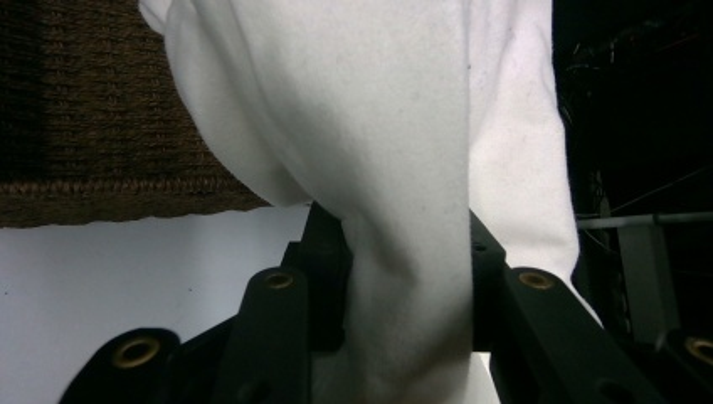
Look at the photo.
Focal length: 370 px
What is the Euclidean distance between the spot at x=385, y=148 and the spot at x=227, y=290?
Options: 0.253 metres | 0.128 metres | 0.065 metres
0.253 metres
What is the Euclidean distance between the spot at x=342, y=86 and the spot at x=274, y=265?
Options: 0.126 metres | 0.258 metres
0.258 metres
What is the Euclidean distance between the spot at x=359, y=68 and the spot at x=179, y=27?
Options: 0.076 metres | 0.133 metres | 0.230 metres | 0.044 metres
0.044 metres
